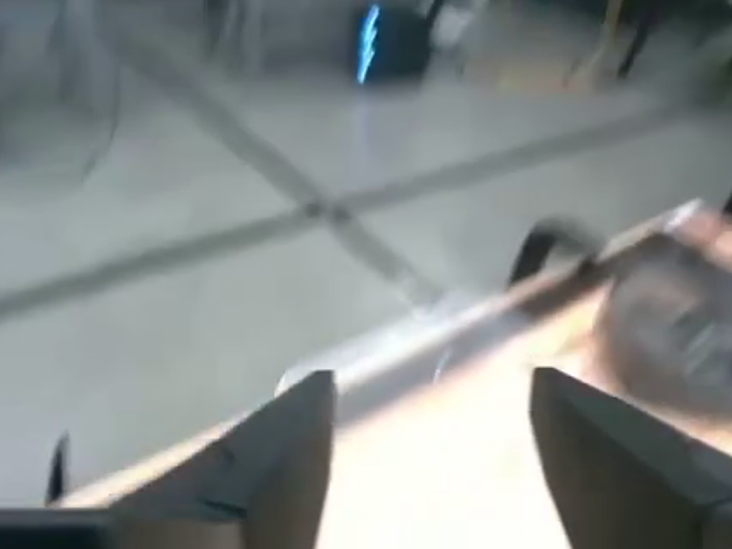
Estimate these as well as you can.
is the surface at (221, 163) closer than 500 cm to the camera yes
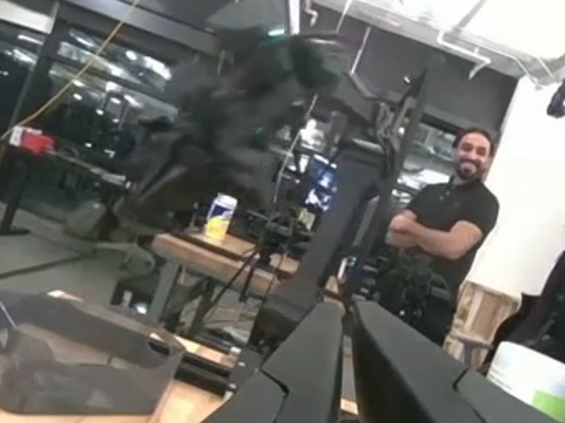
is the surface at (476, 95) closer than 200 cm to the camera no
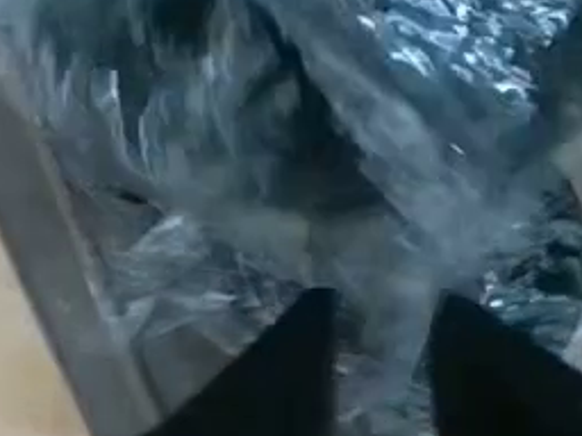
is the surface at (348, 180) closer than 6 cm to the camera no
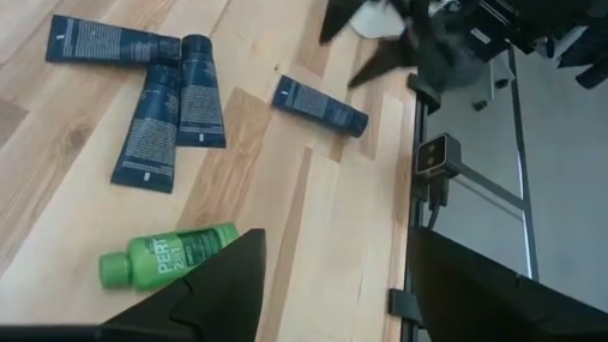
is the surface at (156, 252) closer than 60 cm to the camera yes
